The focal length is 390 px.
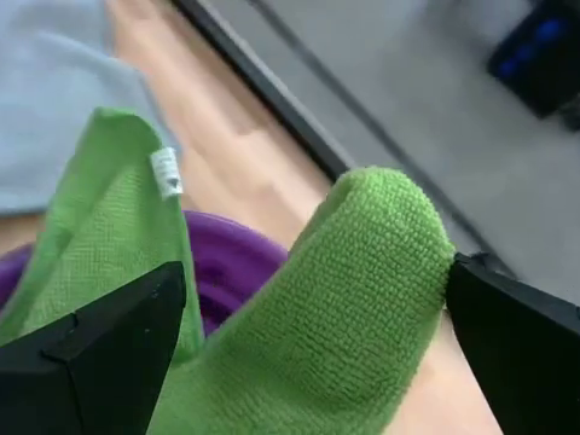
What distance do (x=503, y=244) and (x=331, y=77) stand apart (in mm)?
1032

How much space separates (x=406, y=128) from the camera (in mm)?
1797

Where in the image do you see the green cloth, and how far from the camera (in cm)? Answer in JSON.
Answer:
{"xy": [366, 261], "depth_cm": 10.0}

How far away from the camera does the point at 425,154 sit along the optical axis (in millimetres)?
1753

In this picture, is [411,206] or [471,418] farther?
[471,418]

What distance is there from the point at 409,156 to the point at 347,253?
67.49 inches

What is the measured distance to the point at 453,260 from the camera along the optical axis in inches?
4.10

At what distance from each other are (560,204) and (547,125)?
0.569 m

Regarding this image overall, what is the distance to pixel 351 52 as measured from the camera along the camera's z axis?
1.916 metres

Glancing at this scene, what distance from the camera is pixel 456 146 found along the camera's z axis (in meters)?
1.849

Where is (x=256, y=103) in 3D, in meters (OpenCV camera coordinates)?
(-0.036, -0.123, 0.421)

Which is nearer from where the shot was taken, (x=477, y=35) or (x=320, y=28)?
(x=320, y=28)

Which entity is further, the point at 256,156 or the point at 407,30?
the point at 407,30

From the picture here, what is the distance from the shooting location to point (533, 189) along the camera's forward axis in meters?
1.883

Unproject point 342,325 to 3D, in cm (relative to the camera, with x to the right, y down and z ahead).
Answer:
(1.4, 2.8, 10.2)

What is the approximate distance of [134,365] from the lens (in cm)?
7.7

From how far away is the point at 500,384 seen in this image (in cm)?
8.4

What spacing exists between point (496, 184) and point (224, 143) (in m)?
1.754
